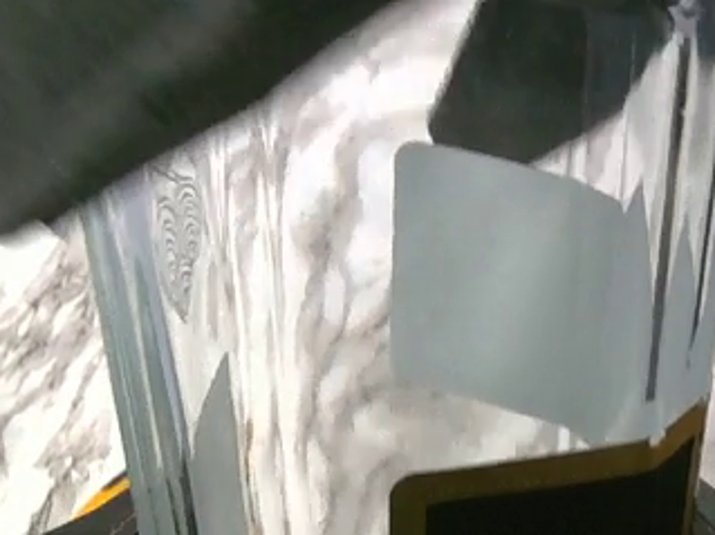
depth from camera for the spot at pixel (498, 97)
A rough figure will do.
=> 3 inches.
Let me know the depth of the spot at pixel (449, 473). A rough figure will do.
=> 3 inches.
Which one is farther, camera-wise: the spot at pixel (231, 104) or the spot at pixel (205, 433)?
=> The spot at pixel (205, 433).
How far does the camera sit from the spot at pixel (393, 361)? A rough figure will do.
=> 3 inches.
